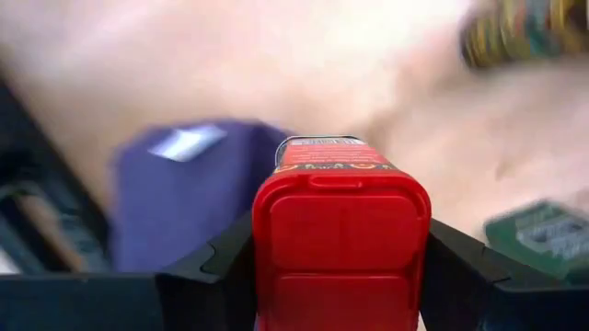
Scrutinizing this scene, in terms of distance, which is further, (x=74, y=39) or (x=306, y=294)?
(x=74, y=39)

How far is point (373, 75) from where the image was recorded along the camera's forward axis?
23.1 cm

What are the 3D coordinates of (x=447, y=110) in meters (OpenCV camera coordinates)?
(0.121, -0.046, 0.238)

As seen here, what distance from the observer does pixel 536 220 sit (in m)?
0.242

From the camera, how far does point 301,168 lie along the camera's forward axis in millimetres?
90

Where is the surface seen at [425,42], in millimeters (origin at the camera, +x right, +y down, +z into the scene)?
(98, -96, 225)

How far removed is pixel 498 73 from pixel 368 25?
0.360ft

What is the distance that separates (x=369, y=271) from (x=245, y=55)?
7.49 inches

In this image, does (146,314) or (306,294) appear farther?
(306,294)

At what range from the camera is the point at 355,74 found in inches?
9.06

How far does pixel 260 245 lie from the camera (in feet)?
0.280

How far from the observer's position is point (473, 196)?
256 mm

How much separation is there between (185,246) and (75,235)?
0.113m

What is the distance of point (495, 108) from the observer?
0.238m

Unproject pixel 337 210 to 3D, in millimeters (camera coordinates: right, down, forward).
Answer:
(11, 12, 83)

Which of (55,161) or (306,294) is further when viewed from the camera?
(55,161)

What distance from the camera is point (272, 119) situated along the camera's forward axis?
0.780 feet

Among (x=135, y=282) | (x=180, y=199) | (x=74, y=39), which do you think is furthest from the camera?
(x=74, y=39)

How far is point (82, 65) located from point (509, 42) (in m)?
0.297

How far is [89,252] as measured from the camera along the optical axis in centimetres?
23.0

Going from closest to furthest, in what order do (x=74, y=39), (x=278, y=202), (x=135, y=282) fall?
(x=135, y=282), (x=278, y=202), (x=74, y=39)

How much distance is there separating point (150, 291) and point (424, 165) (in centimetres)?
24.6
